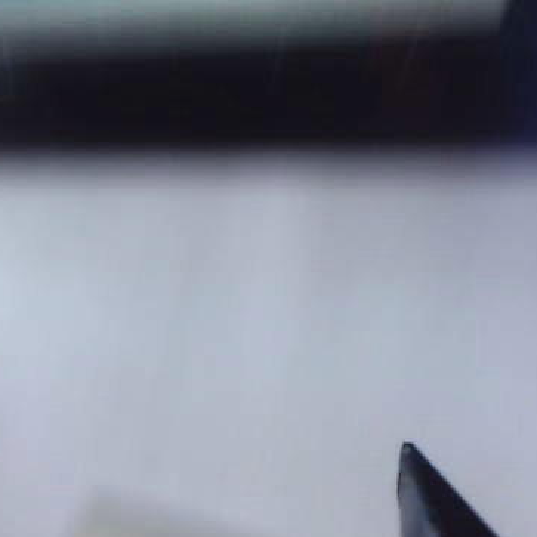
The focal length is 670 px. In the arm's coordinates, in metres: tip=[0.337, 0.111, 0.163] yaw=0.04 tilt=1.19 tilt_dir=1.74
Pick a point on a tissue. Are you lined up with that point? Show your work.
Tissue: pixel (159, 531)
Spot straight below the gripper: below the image
Error right in the image ≈ -0.069 m
Error up in the image ≈ 0.017 m
Image right, in the arm's axes = (cos(yaw), sin(yaw)) = (cos(0.04), sin(0.04)) = (0.999, 0.040)
Image up, in the arm's axes = (-sin(yaw), cos(yaw)) = (-0.040, 0.999)
Move = error right × image right + error up × image up = -0.069 × (0.999, 0.040) + 0.017 × (-0.040, 0.999) = (-0.070, 0.014) m
Target = tip + move = (0.337, 0.111) + (-0.070, 0.014) = (0.267, 0.125) m
Distance to move = √((-0.070)² + 0.014²) = 0.071 m
Lined up (within 0.02 m)? 0.071 ≥ 0.02, so no
